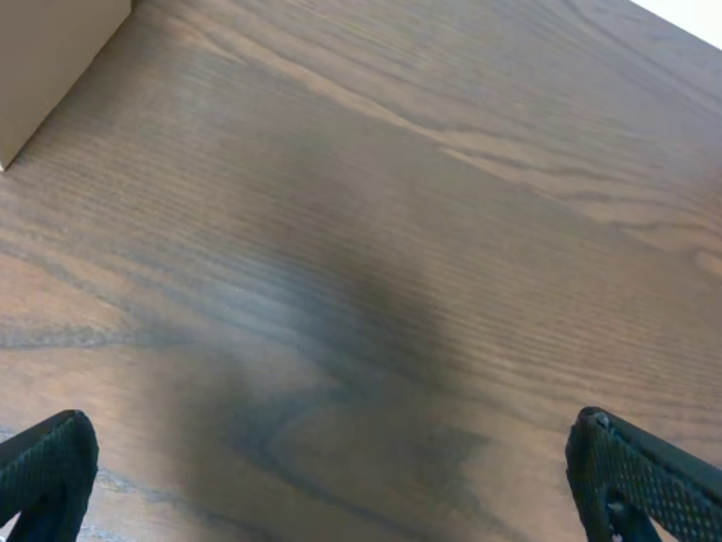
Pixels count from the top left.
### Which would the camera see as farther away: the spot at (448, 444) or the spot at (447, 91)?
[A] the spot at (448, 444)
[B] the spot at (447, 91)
[B]

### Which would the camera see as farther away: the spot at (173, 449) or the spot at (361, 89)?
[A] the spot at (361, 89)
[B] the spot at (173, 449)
[A]

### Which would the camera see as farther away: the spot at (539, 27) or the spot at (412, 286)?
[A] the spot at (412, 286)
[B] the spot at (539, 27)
[B]

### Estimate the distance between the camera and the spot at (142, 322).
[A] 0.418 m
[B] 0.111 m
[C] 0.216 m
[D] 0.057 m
[C]

